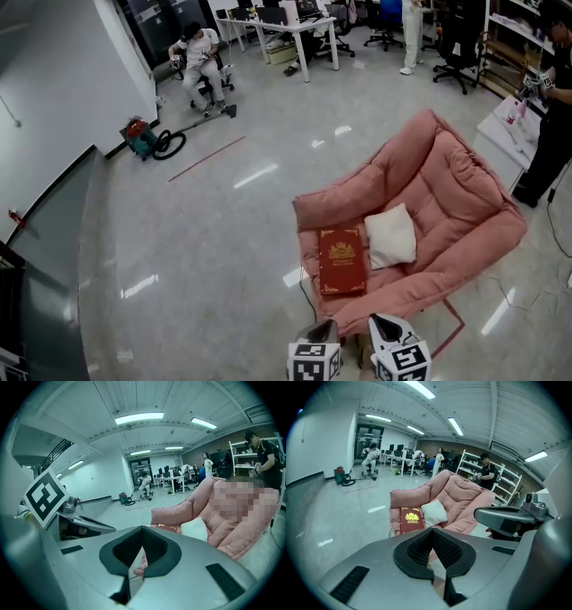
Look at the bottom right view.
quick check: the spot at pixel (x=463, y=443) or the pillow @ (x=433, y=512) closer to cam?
pillow @ (x=433, y=512)
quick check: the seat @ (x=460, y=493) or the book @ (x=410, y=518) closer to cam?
book
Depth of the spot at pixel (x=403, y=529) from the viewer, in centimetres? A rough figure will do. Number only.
41
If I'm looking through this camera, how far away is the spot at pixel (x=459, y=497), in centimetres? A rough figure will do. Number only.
61
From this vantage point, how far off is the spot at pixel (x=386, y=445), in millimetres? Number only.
3460
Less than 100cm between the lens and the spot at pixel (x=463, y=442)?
no
